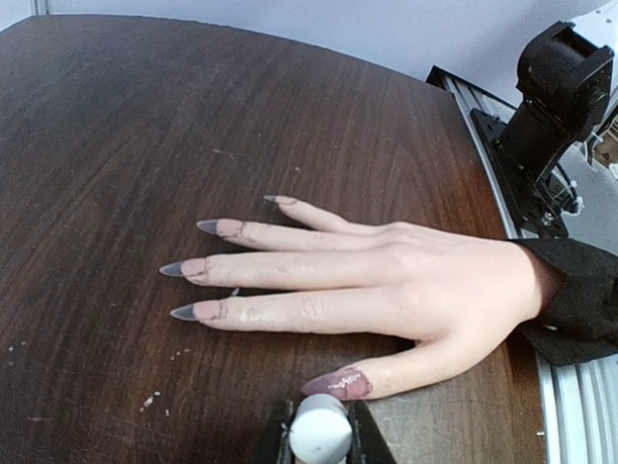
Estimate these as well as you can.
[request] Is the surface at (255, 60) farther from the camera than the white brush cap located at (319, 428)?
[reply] yep
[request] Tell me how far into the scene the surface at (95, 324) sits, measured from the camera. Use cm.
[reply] 12.3 centimeters
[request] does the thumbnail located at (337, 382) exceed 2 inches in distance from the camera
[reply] yep
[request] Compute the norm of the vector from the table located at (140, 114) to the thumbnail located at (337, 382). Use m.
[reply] 0.228 meters
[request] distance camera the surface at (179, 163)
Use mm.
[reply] 197 millimeters
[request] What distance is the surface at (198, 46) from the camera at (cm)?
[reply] 31.9 centimeters
